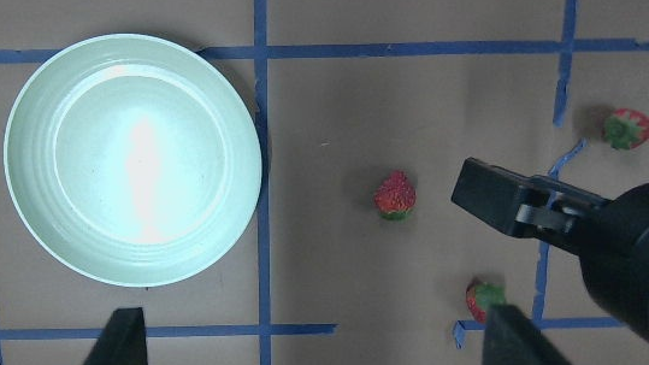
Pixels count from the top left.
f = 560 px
jaw tips to the mint-green plate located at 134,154 forward along the approach axis (inches) = 11.6
required lateral move for the strawberry located at 396,194 = right
gripper centering move for the mint-green plate (inches; positive means right and up) = -5.1, 0.0
the strawberry located at 396,194 depth along approach from the jaw tips (inches) = 11.2
